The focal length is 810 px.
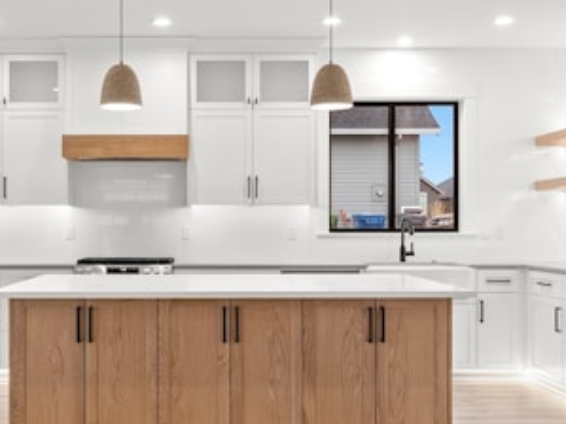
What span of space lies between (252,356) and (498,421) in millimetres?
2011

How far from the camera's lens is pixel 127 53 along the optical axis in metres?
6.44

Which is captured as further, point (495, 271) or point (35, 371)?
point (495, 271)

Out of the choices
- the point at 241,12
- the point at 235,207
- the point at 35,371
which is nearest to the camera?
the point at 35,371

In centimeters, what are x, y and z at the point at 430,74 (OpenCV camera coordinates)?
(123, -116, 710)

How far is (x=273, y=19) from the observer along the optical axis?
6.08 m

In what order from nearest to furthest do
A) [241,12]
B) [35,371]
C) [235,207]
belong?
[35,371] → [241,12] → [235,207]

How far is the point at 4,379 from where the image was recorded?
6.02m

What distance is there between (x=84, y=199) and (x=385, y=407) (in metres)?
3.68

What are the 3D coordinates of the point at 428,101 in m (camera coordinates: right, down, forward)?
(1.21, -0.94, 7.12)

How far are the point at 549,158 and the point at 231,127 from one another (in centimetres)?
271

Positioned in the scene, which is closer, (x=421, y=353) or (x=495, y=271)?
(x=421, y=353)

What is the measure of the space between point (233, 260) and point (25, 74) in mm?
2324

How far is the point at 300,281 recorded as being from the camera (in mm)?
4315

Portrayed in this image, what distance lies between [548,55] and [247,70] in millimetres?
2565

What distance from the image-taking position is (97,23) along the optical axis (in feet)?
19.7

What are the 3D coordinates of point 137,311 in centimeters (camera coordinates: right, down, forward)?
(-70, 48, 382)

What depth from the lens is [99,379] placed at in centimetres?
378

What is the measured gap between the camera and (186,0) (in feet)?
18.0

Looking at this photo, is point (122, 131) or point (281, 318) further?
point (122, 131)

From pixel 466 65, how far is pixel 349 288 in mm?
3766

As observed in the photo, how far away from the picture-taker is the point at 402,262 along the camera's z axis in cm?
684

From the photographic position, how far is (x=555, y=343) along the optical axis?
6079 millimetres
